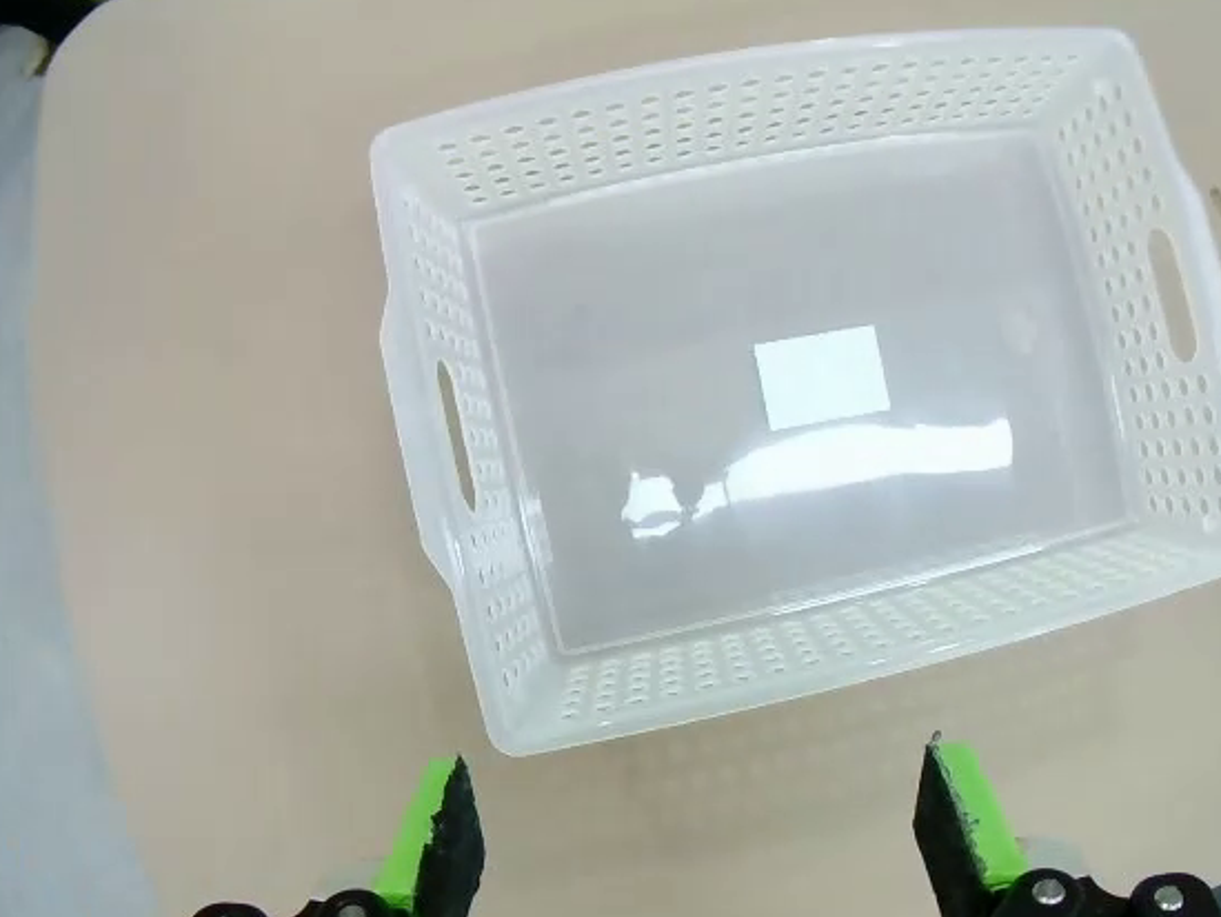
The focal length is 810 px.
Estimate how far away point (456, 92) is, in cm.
30.6
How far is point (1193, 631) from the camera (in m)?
0.33
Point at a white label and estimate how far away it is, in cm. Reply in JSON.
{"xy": [822, 383], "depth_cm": 31.6}
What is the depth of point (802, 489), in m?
0.32
